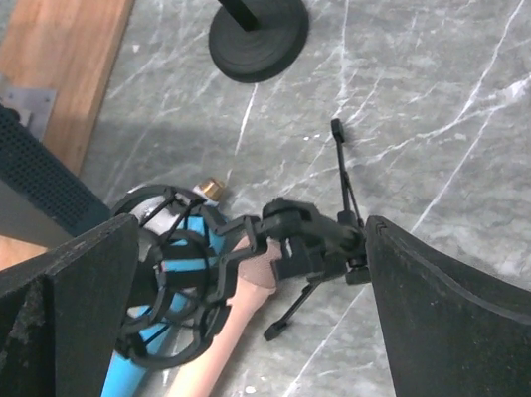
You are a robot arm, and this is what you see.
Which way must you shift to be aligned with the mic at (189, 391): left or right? left
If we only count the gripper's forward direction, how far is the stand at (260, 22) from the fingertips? ~30.9 cm
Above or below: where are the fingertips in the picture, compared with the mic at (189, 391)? above
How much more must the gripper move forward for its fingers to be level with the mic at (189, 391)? ~0.6 cm
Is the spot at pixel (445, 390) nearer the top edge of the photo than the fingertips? no
